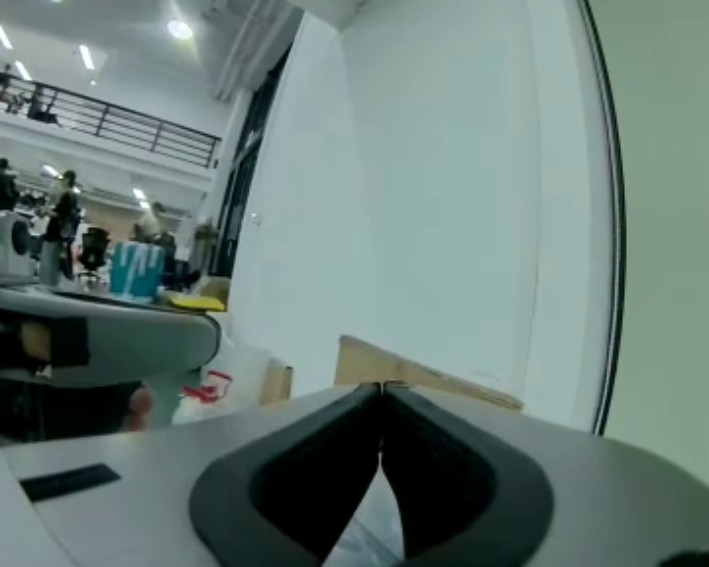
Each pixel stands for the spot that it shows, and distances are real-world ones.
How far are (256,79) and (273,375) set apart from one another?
604.8cm

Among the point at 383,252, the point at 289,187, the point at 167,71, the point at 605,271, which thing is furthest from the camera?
the point at 167,71

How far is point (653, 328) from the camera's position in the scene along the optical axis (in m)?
0.43

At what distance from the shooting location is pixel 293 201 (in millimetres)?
1545

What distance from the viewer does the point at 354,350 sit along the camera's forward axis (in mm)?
905

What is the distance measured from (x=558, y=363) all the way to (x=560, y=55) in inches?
24.64

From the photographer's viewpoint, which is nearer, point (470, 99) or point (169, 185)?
point (470, 99)

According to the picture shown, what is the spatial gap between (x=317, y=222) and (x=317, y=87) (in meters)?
1.02

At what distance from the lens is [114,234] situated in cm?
540.0

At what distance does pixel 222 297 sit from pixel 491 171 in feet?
8.84

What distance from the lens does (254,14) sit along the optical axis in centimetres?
348.9

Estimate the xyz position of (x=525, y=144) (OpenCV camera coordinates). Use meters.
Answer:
(0.371, -0.294, 0.530)

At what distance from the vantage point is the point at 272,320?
1533mm

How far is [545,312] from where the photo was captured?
454mm

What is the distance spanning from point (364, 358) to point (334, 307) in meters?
0.26

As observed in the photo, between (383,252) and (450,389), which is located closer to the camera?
(450,389)

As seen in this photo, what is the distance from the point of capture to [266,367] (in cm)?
139.6

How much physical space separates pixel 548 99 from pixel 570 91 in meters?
0.05

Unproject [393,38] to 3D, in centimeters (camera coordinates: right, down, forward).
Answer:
(15.2, -105.1, 99.6)

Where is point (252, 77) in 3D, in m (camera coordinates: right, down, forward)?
(-2.185, -4.072, 4.974)

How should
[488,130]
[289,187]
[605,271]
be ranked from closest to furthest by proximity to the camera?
[605,271] < [488,130] < [289,187]

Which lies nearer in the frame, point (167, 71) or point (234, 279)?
point (234, 279)

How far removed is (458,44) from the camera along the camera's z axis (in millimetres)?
701
